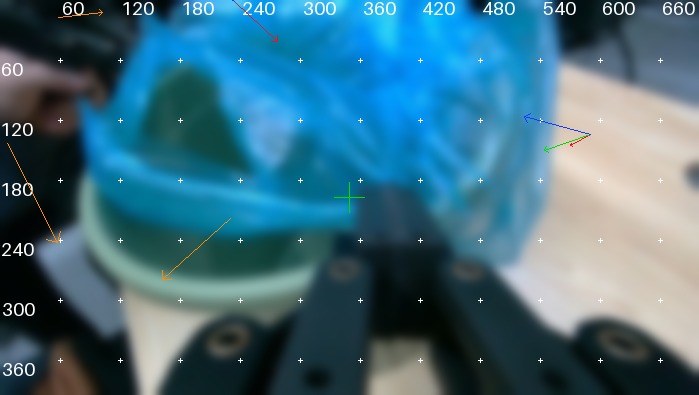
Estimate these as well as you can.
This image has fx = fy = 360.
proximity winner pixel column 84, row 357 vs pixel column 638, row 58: pixel column 84, row 357
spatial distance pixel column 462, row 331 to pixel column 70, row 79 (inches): 12.4
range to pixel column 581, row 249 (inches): 11.9
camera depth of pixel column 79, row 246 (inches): 52.8
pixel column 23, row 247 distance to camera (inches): 15.4
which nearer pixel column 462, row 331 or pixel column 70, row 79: pixel column 462, row 331
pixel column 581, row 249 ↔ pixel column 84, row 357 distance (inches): 18.8
